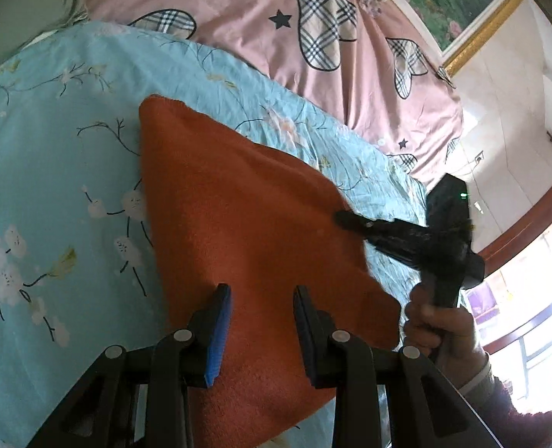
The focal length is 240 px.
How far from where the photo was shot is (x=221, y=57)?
0.402 m

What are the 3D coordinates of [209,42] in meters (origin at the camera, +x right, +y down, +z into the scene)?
(-0.135, -0.391, 0.385)

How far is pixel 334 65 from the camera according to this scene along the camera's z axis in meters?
0.478

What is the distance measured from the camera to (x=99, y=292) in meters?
0.131

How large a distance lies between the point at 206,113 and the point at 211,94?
60 mm

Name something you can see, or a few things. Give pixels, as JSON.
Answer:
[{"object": "orange sweater", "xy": [252, 240]}, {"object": "light blue floral bedspread", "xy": [49, 202]}]

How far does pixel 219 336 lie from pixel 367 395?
0.191ft

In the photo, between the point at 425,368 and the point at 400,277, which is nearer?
the point at 425,368

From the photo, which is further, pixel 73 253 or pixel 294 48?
pixel 294 48

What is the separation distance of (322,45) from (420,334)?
0.573 m

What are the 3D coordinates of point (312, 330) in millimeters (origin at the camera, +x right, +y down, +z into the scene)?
(15, 41, 86)

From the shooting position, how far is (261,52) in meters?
0.429

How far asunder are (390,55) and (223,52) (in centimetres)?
45.9

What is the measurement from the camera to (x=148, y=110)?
20.3cm

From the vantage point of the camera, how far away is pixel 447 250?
0.137 metres

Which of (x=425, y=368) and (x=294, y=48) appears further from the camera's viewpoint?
(x=294, y=48)

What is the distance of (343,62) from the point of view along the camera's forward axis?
475 mm

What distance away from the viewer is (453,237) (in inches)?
5.57
